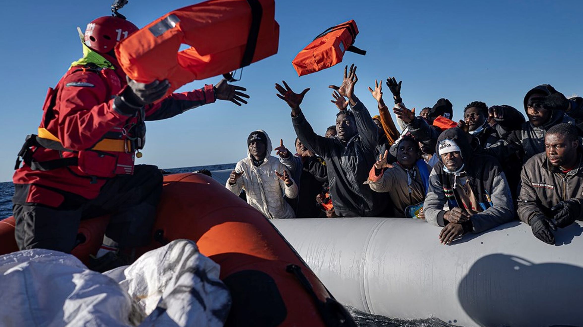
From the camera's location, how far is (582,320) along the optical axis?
2731 mm

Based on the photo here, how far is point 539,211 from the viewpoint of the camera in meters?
3.10

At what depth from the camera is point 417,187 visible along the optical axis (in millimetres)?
4301

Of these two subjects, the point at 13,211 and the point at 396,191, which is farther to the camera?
the point at 396,191

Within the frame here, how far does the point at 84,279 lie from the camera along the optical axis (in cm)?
150

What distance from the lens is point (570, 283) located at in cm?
276

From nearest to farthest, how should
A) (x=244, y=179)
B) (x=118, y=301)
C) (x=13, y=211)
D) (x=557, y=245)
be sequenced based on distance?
(x=118, y=301) < (x=13, y=211) < (x=557, y=245) < (x=244, y=179)

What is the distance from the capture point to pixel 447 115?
6.19 meters

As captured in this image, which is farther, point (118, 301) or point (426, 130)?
point (426, 130)

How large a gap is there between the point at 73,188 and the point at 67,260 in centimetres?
74

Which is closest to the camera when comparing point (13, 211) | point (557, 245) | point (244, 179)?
point (13, 211)

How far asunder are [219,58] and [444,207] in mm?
2413

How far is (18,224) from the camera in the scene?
2.31 metres

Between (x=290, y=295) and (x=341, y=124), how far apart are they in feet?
10.2

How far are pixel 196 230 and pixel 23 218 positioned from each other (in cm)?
89

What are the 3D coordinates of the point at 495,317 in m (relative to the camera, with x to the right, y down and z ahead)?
(1.40, 1.05, 2.96)

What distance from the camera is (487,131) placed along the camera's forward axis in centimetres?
477

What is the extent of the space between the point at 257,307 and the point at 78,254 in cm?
145

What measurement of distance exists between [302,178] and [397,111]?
6.72ft

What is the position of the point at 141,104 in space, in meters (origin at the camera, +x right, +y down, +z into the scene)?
(-0.68, -0.27, 1.97)

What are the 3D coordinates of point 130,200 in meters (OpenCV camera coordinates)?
(-0.97, 0.22, 2.60)

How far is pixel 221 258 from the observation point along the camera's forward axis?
81.7 inches

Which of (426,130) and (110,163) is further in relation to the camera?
(426,130)
